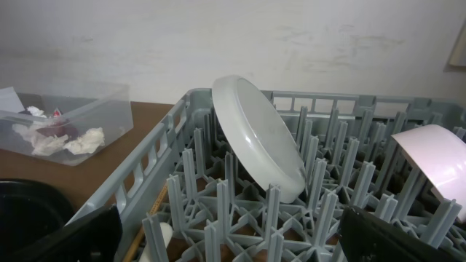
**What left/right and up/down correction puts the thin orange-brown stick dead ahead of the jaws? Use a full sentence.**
Move 10.6 centimetres to the left and 15.1 centimetres down to align with the thin orange-brown stick.

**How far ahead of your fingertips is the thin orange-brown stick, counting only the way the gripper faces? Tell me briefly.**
11.3 centimetres forward.

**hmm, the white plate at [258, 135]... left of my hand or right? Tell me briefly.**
Easy: right.

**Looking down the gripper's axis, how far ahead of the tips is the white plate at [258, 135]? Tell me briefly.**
It's 14.8 centimetres.

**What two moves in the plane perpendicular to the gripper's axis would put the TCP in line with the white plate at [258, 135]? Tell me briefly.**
Go 2.7 centimetres to the right and 3.4 centimetres down.

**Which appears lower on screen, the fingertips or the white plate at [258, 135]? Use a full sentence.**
The fingertips are lower in the picture.

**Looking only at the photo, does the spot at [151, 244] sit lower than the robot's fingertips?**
Yes.

